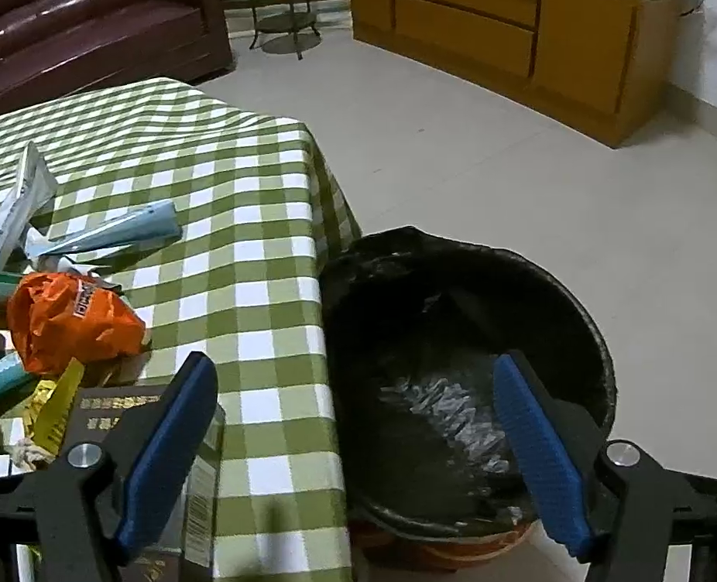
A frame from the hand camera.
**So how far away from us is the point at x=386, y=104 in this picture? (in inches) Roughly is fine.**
60 in.

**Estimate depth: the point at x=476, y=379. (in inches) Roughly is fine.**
15 in.

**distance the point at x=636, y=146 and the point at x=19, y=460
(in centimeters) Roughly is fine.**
164 cm.

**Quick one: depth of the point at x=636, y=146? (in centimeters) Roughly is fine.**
131 cm.

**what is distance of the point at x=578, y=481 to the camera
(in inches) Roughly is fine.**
3 in.

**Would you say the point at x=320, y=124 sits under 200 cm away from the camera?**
Yes.

